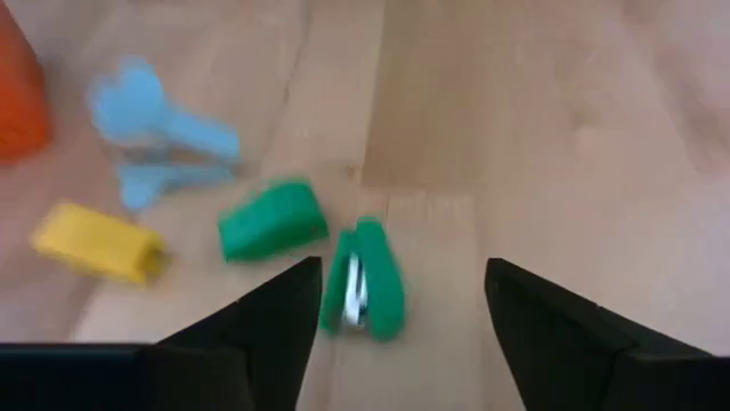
**If the arm must approach the green block at (280,222) from the side without crossing over the yellow block at (105,246) in the image, should it come from the left or right?**
right

**Which side of centre, left or right, is the only one the part of the orange basket at (24,107) is present in?**
left

**If this shot were displayed mirrored, like a selfie preview, is the yellow block at (105,246) on the left or right of the green block at (280,222)?**
right

**Left or right: which direction should I push the orange basket at (24,107) to widen its gap from the photo's centre line?**
left

